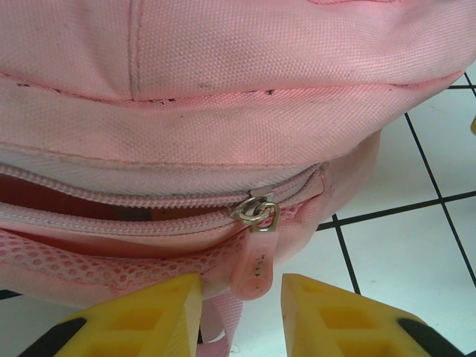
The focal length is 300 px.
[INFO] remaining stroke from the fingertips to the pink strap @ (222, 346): 21 millimetres
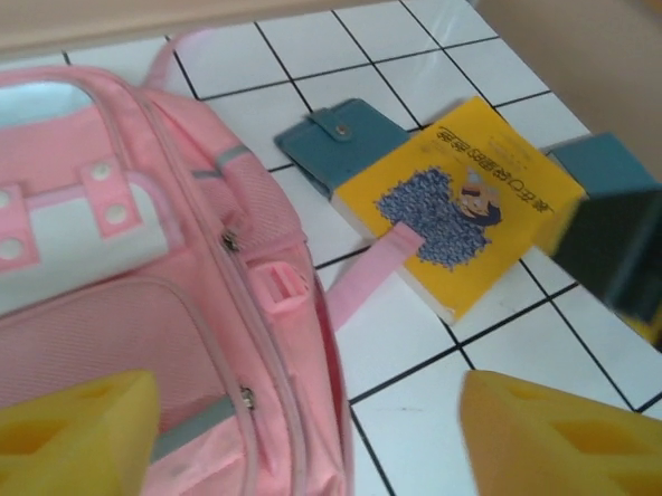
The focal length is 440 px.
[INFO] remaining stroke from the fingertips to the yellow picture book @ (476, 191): 304 millimetres
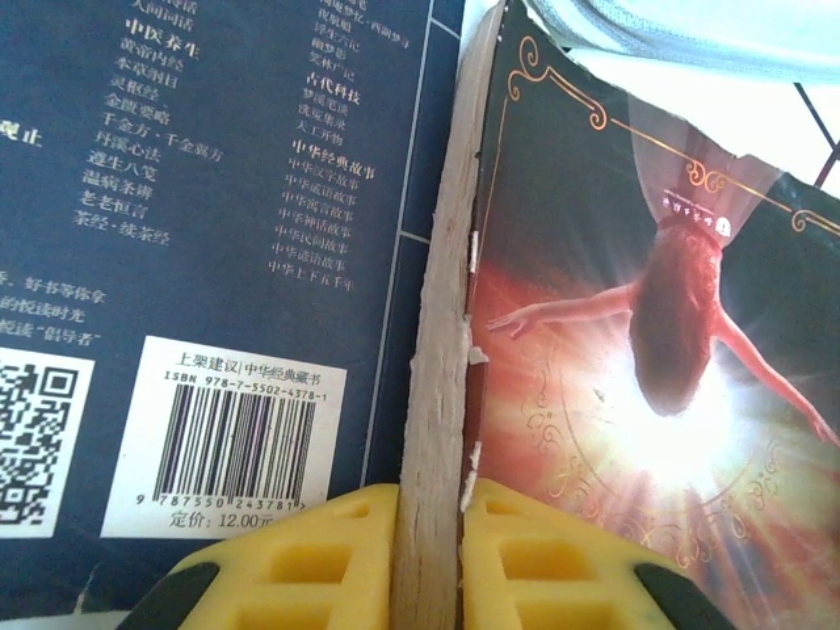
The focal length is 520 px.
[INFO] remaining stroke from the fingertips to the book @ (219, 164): 21 millimetres
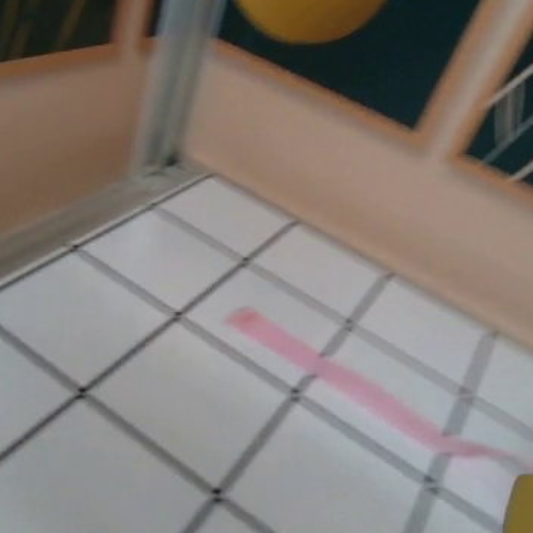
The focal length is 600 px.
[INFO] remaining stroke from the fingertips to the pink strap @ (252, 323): 316 millimetres
